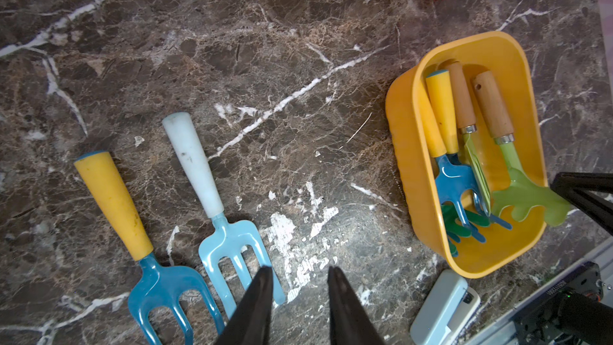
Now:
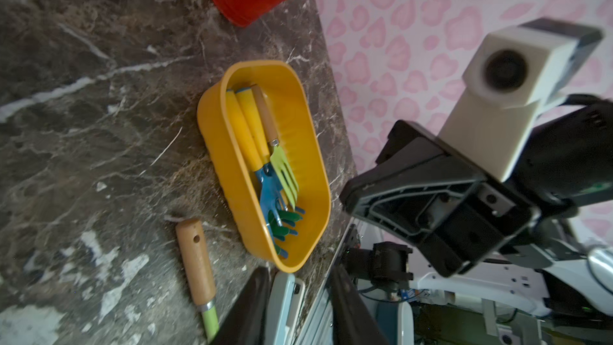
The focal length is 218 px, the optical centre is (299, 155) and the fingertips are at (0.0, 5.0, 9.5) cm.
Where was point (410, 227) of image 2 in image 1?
out of view
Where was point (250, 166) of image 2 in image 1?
[431, 151]
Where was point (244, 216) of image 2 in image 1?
[417, 200]
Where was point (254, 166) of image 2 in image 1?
[435, 152]
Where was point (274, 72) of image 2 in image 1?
[483, 46]
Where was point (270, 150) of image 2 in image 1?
[460, 138]
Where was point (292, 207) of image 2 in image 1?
[482, 210]
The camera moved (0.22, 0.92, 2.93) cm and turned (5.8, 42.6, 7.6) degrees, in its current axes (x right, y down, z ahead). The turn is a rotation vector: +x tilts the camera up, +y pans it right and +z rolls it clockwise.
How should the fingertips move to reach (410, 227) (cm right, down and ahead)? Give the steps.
Match in image 1: out of view, so can't triangulate
Depth by eye ~ 15.3 cm
Right of the camera ~ 7.8 cm
Down from the camera ~ 4.7 cm
From the fingertips = (right, down, depth) - fingertips = (7.8, 4.7, 15.3) - (0.0, 5.0, 9.5) = (7.8, -0.3, 5.8) cm
Between the fingers? no
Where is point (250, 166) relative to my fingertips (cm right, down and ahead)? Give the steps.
Match in image 1: (431, 151)
Lens distortion: small
With the camera's turn undone = (431, 151) rotated by (-5.8, -42.6, -7.6) degrees = (255, 168)
Parallax in x = 255 - 250 = 5 px, too small to triangulate
Depth by eye ~ 28.6 cm
Right of the camera ~ -6.5 cm
Down from the camera ~ 1.3 cm
From the fingertips = (right, down, depth) - fingertips = (-6.5, 1.3, 28.6) - (0.0, 5.0, 9.5) = (-6.5, -3.7, 19.1) cm
Between the fingers? no
